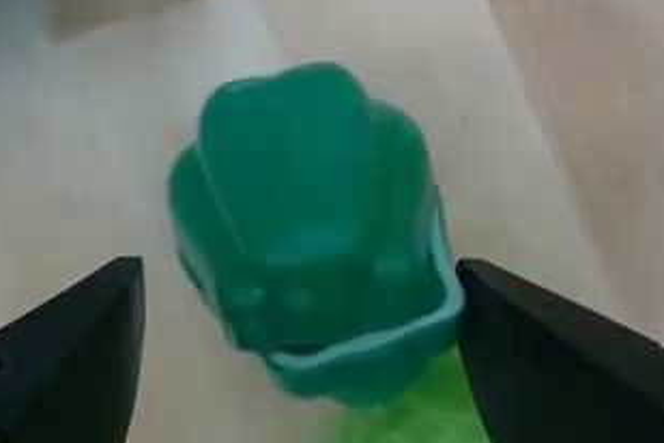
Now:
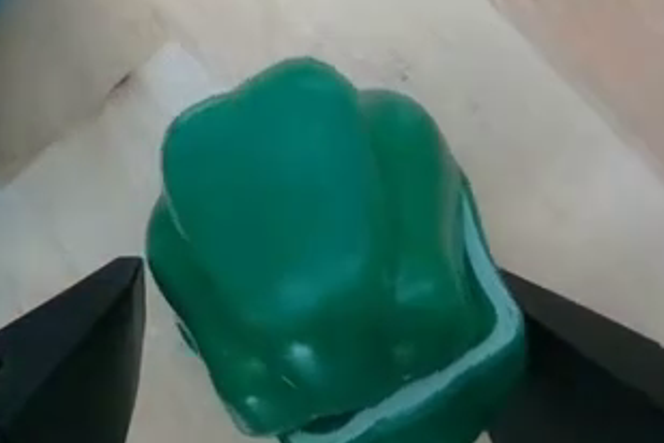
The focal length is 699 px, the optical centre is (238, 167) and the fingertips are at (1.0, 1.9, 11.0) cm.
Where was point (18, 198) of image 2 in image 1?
[66, 59]
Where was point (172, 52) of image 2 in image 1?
out of view
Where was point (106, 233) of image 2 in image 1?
[136, 123]
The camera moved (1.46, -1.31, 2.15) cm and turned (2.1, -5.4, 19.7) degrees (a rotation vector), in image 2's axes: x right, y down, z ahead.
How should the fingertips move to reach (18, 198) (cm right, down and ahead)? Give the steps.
Same point in image 1: (66, 59)
Lens distortion: small
Corrected for the turn = (66, 59) rotated by (-2.1, 5.4, -19.7) degrees = (113, 138)
Parallax in x = 113 − 18 = 95 px
Pixels from centre = 113 − 238 = -125 px
Depth = (focal length × move right − pixels from centre × move ahead) ÷ parallax = (699 × 1.46 − (-125) × 2.15) ÷ 95 = (1020.54 − (-268.75)) ÷ 95 = 1289.29 ÷ 95 = 13.6 cm
Right of the camera = (x − centre x) × depth ÷ focal length = (18 − 238) × 13.6 ÷ 699 = -4.3 cm
Down from the camera = (y − centre y) × depth ÷ focal length = (198 − 167) × 13.6 ÷ 699 = 0.6 cm
Offset = (right, down, depth) − fingertips = (-4.3, 0.6, 13.6) − (1.0, 1.9, 11.0) = (-5.3, -1.3, 2.6) cm
Between the fingers? no
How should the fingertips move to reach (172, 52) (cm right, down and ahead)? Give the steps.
Same point in image 1: out of view, so can't triangulate
Depth by eye ≈ 13.8 cm
Right of the camera = (x − centre x) × depth ÷ focal length = (172 − 238) × 13.8 ÷ 699 = -1.3 cm
Down from the camera = (y − centre y) × depth ÷ focal length = (52 − 167) × 13.8 ÷ 699 = -2.3 cm
Offset = (right, down, depth) − fingertips = (-1.3, -2.3, 13.8) − (1.0, 1.9, 11.0) = (-2.3, -4.2, 2.8) cm
Between the fingers? no
